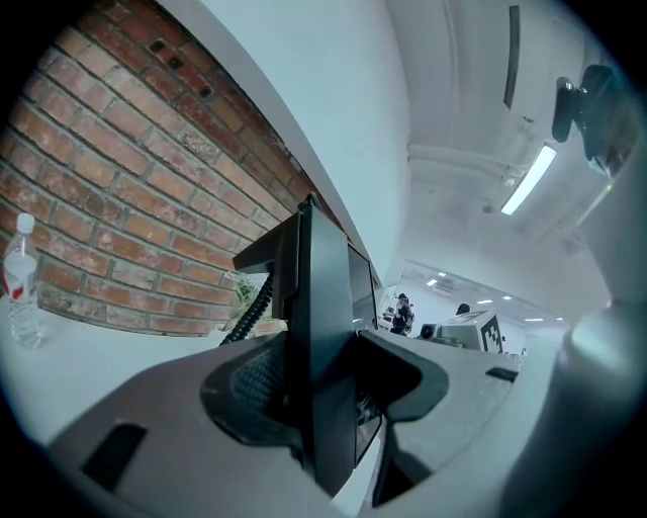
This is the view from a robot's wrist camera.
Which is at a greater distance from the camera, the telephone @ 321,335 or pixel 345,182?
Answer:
pixel 345,182
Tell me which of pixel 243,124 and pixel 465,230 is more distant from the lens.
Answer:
pixel 465,230
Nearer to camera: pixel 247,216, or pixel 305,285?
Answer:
pixel 305,285
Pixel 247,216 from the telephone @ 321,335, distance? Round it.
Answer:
about 48 centimetres
